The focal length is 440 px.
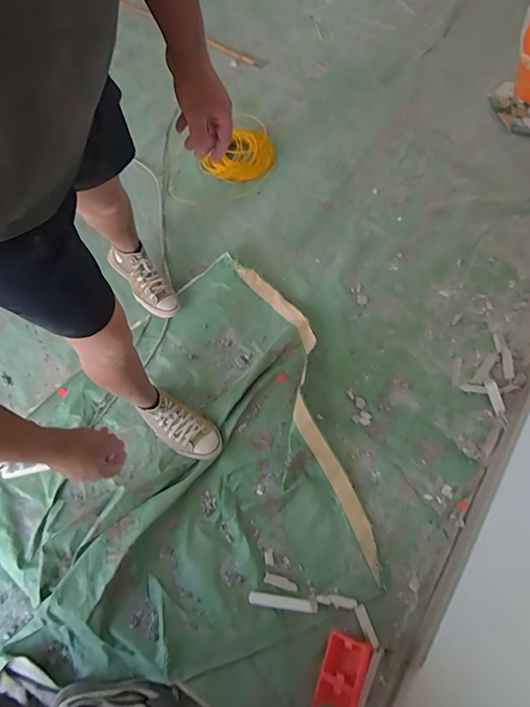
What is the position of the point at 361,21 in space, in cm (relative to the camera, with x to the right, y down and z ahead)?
(41.7, -143.2, 188.5)

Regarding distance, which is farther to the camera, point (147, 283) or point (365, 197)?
point (365, 197)

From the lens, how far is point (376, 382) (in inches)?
48.32

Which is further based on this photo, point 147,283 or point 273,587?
point 147,283

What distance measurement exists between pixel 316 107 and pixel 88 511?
164.3 cm

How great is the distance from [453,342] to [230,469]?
74.0 cm

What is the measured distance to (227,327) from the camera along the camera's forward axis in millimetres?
1296

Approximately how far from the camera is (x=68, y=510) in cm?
107.2

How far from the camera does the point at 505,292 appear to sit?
136.3cm

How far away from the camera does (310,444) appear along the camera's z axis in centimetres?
111.4

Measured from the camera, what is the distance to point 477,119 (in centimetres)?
169.4

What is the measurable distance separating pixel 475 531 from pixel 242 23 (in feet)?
7.092

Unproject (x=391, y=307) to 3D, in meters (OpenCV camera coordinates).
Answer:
(0.378, -0.138, 1.310)

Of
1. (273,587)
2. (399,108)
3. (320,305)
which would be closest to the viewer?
(273,587)

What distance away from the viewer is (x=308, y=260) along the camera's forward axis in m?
1.401

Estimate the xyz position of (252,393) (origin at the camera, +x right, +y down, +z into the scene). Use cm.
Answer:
(-3.5, 11.3, 121.8)

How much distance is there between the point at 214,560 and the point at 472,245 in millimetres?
1225

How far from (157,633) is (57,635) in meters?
0.248

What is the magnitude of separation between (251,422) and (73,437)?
676 millimetres

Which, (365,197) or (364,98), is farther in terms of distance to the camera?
(364,98)

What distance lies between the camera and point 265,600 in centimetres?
101.0

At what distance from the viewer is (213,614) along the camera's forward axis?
1.013 metres

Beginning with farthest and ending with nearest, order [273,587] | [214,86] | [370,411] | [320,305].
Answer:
[320,305], [370,411], [273,587], [214,86]
